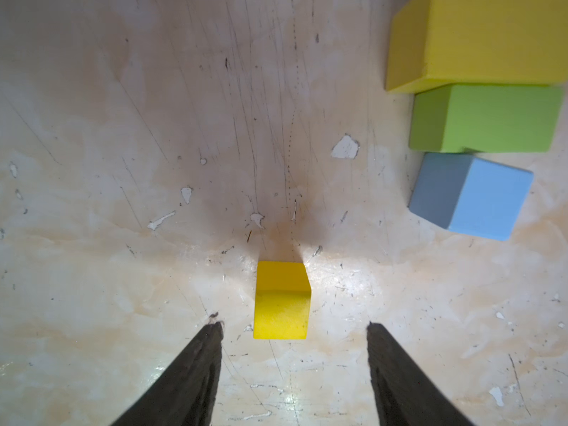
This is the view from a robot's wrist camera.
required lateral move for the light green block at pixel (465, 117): right
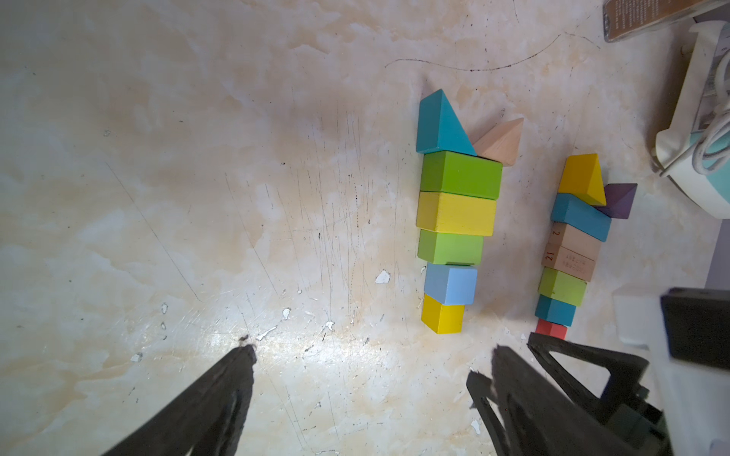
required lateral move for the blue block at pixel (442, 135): right
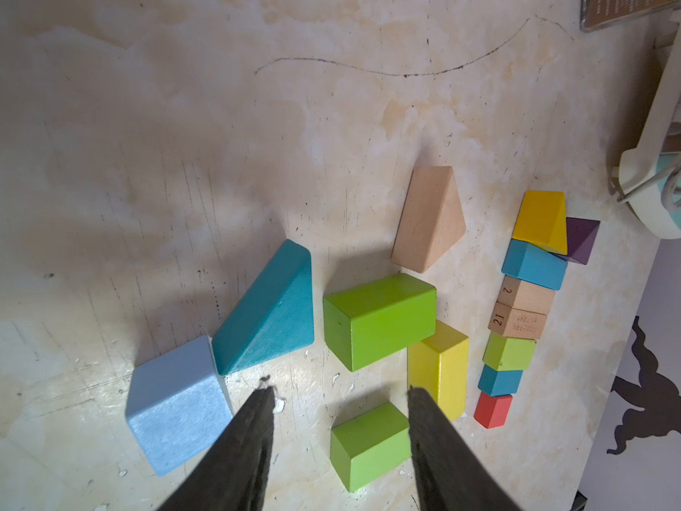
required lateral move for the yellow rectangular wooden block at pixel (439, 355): right
